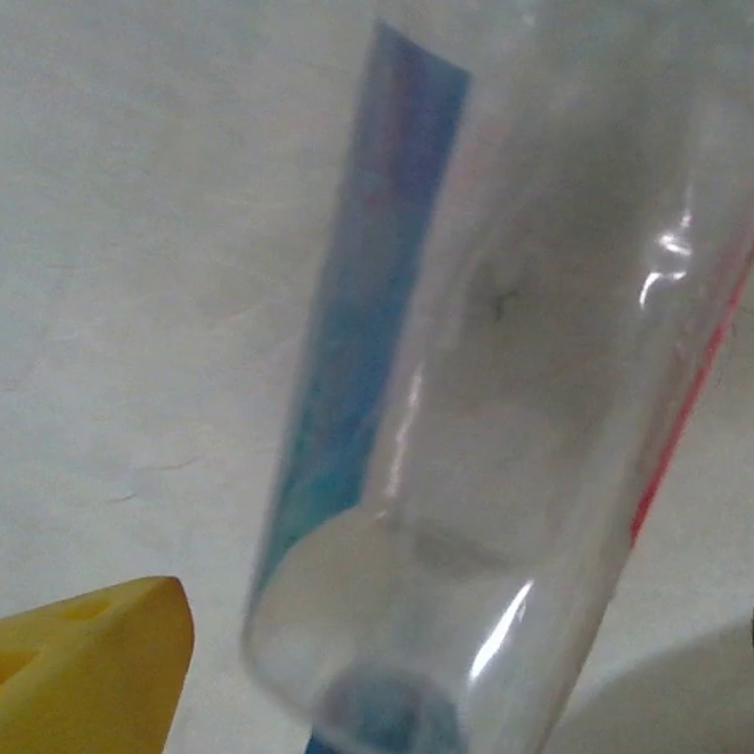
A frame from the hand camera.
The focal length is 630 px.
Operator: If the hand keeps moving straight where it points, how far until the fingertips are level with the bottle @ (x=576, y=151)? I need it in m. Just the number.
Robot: 0.052
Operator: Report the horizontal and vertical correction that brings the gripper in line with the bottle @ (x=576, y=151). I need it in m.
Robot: right by 0.019, up by 0.058
